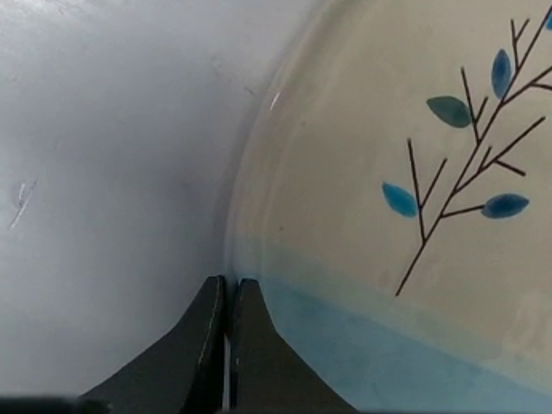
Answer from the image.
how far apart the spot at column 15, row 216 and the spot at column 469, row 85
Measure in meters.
Best guess: 0.112 m.
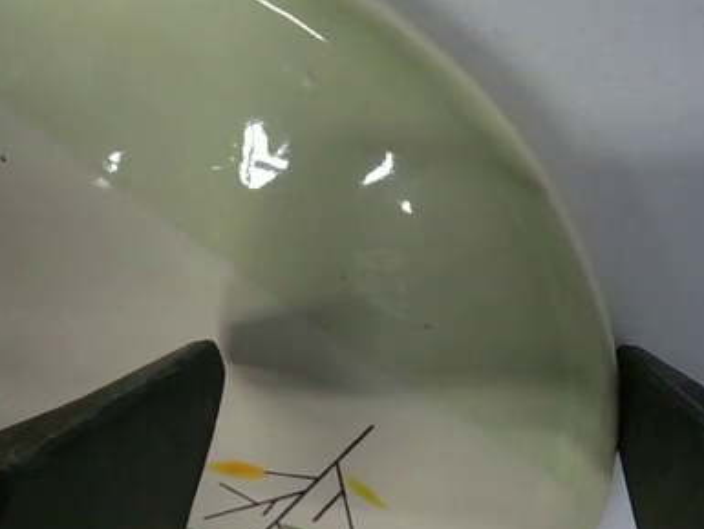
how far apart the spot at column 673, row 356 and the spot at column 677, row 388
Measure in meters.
Best guess: 0.028 m.
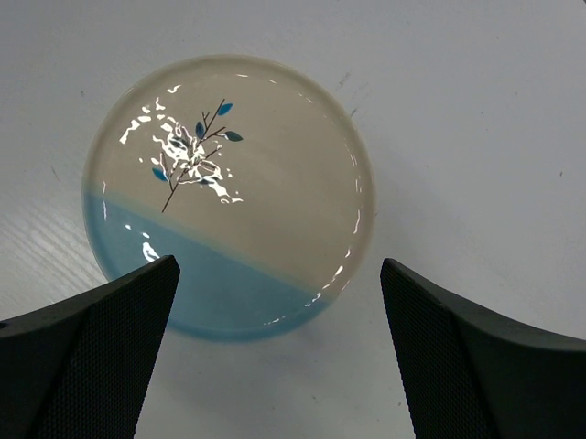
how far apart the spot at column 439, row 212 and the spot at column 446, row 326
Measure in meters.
Best guess: 0.243 m.
